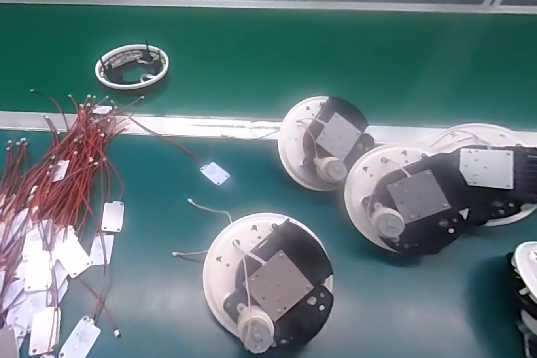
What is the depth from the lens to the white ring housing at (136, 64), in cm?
60.8
